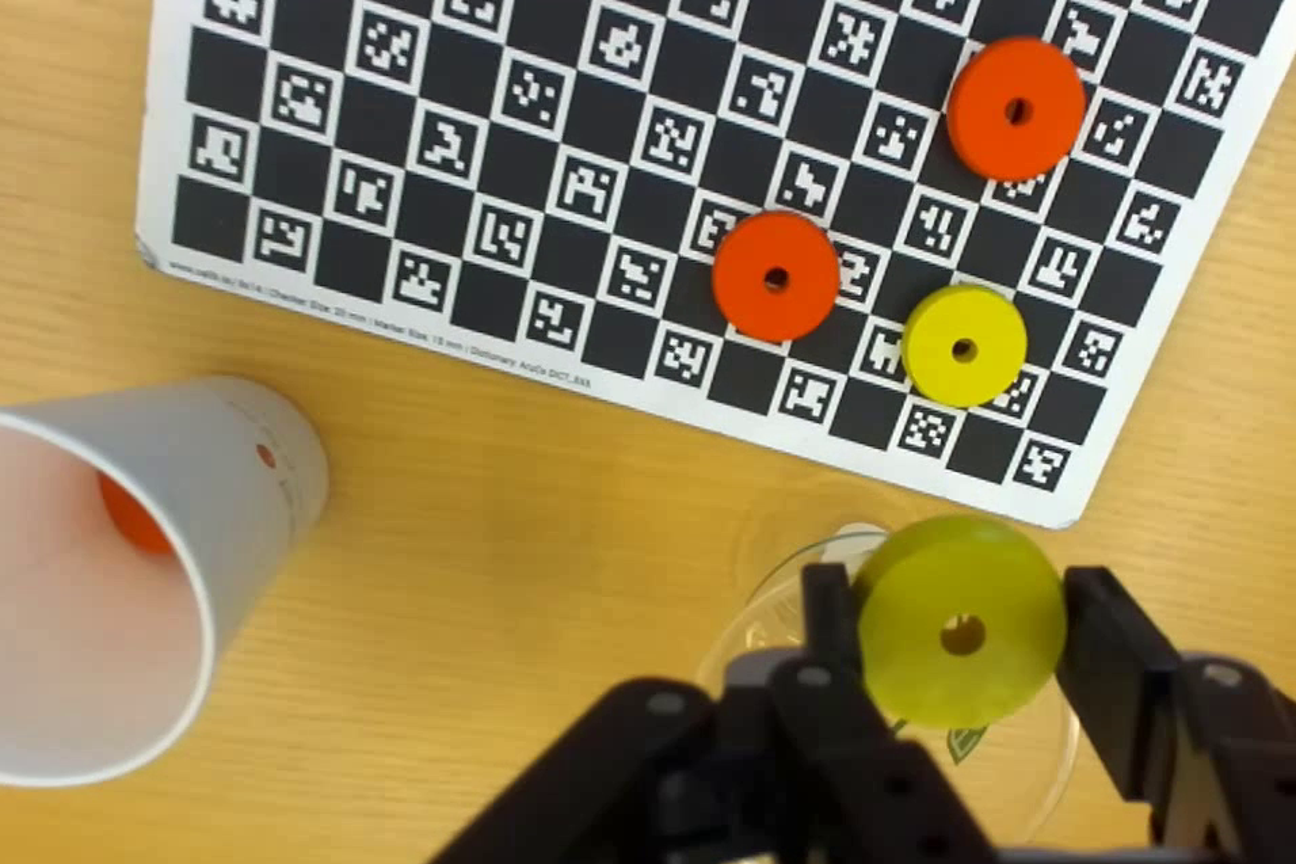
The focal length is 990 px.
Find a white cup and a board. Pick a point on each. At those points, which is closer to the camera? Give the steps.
White cup: pixel (228, 453), depth ≈ 25.3 cm
Board: pixel (450, 231), depth ≈ 28.9 cm
Compare the depths: 25.3 < 28.9
Closer: white cup
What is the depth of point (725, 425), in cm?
31.3
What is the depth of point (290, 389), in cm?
30.9
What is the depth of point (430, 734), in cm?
35.0
